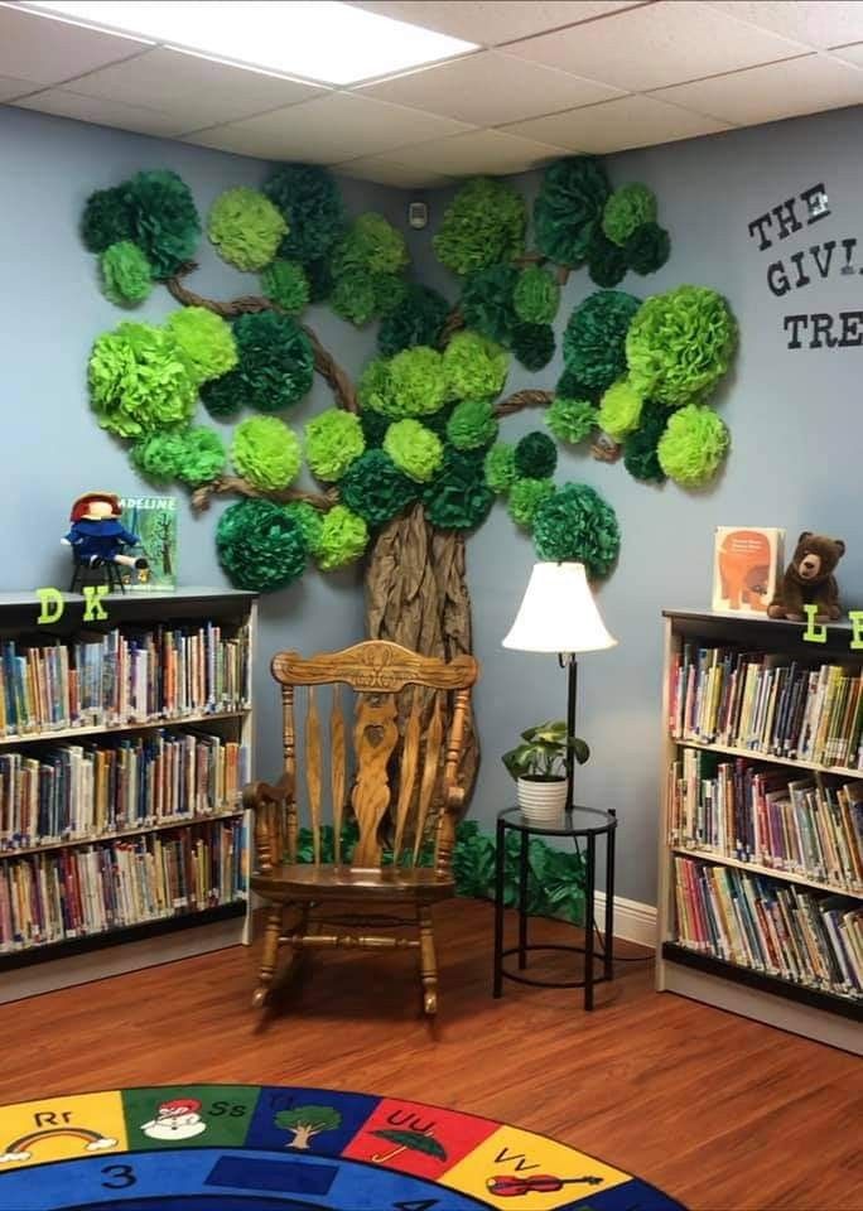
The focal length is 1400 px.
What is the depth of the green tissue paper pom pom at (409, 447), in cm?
500.0
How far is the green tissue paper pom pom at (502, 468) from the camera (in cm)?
496.5
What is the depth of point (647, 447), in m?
4.500
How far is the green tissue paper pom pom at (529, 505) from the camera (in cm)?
487.5
